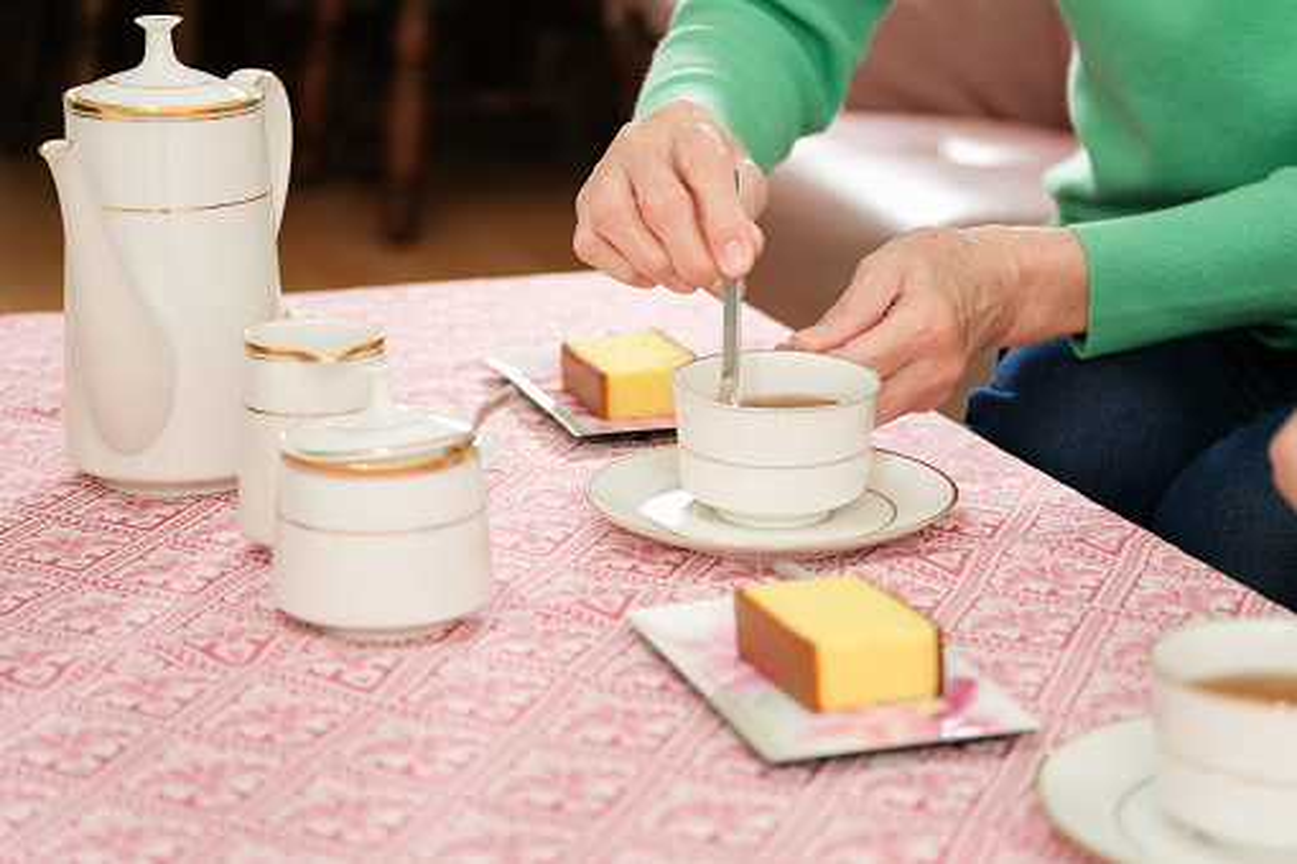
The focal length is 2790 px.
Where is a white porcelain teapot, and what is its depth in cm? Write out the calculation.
Pixel: (169, 261)
Edges: (149, 490), (174, 21)
Span in the image = sqrt((174 - 149)^2 + (490 - 21)^2) = 470 px
Real span: about 22.9 cm
Distance from the camera = focal length * real span / span in the image = 2790 * 22.9 / 470 = 135.9 cm
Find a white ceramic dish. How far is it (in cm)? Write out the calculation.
Pixel: (821, 730)
Edges: (628, 618), (1030, 730)
Span in the image = sqrt((1030 - 628)^2 + (730 - 618)^2) = 417 px
Real span: about 16.9 cm
Distance from the camera = focal length * real span / span in the image = 2790 * 16.9 / 417 = 113.1 cm
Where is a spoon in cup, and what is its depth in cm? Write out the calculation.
Pixel: (732, 327)
Edges: (730, 403), (737, 169)
Span in the image = sqrt((737 - 730)^2 + (403 - 169)^2) = 234 px
Real span: about 11.5 cm
Distance from the camera = focal length * real span / span in the image = 2790 * 11.5 / 234 = 137.1 cm
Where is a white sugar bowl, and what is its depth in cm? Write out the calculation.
Pixel: (380, 523)
Edges: (378, 638), (383, 368)
Span in the image = sqrt((383 - 378)^2 + (638 - 368)^2) = 270 px
Real span: about 11.5 cm
Distance from the camera = focal length * real span / span in the image = 2790 * 11.5 / 270 = 118.8 cm
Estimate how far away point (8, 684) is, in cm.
118.5
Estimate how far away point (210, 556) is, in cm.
131.4
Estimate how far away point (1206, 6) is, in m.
1.651
